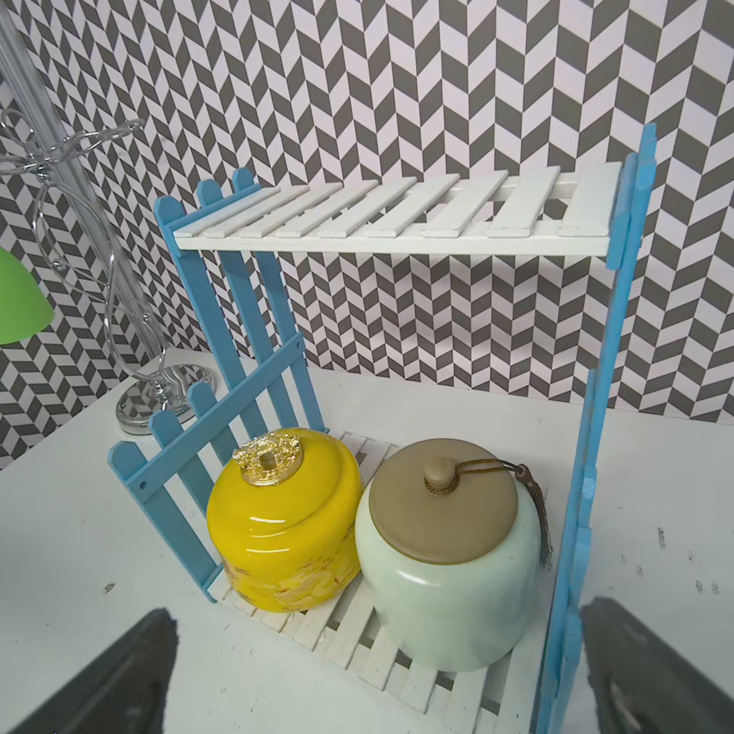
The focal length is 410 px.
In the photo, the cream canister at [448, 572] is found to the right of the gripper.
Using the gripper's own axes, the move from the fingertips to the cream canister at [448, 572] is 0.052 m right, 0.113 m down and 0.108 m forward.
